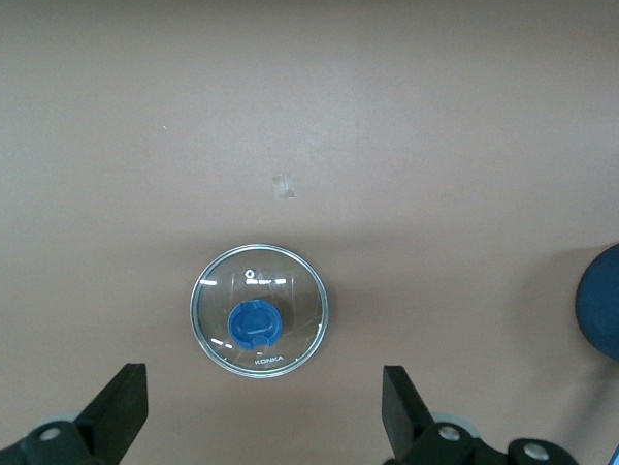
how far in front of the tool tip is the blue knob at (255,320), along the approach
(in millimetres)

283 mm

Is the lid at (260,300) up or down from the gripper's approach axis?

down

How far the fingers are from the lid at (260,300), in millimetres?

290 mm

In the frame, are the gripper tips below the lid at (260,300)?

yes

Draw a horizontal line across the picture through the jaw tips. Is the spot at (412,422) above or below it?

below

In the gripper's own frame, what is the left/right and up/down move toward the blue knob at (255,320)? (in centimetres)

left: 3.2 cm; down: 7.5 cm

